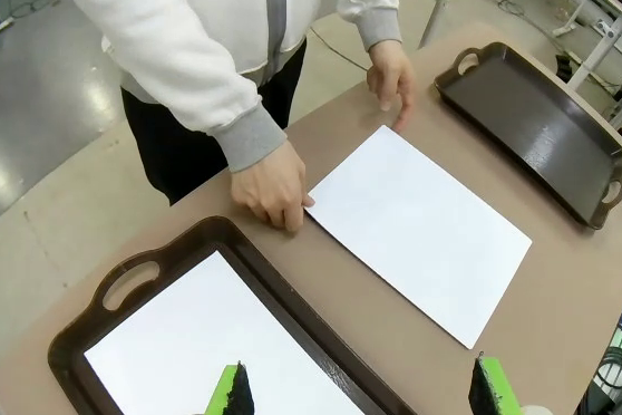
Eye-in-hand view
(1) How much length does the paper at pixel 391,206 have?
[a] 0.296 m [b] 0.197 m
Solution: a
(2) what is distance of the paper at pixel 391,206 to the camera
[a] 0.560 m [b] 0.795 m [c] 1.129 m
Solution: a
